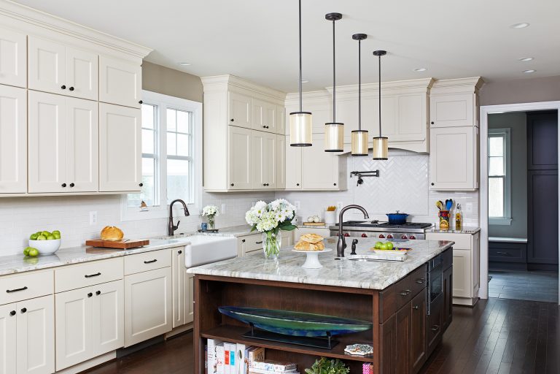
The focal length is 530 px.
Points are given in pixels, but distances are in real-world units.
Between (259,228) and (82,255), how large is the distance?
4.63ft

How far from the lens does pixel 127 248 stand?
4.39 m

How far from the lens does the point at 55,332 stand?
3.69 meters

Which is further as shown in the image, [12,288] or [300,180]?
[300,180]

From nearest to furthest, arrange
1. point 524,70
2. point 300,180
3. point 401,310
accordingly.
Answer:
point 401,310 → point 524,70 → point 300,180

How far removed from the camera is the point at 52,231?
4.14 meters

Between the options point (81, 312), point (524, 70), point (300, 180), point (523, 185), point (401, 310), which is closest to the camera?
point (401, 310)

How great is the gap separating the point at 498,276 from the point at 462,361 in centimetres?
428

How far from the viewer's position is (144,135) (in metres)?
5.31

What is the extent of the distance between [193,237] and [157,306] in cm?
95

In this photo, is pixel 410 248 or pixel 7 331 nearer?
pixel 7 331

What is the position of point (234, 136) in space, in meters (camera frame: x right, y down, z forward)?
(-0.53, -0.59, 6.13)

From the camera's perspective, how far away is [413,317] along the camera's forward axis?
3617 mm

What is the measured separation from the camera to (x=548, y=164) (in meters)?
8.57

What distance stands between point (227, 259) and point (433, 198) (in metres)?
3.76

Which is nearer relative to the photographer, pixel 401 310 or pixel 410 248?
pixel 401 310

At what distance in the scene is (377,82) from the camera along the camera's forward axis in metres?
6.48

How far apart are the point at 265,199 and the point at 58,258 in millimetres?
3966

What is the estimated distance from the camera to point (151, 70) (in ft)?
17.4

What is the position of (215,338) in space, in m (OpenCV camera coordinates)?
(-0.40, 0.95, 3.33)

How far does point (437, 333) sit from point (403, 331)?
4.06ft

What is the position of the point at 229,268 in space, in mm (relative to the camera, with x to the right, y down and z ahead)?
(-319, 512, 3338)

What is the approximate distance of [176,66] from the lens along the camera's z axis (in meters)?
5.52
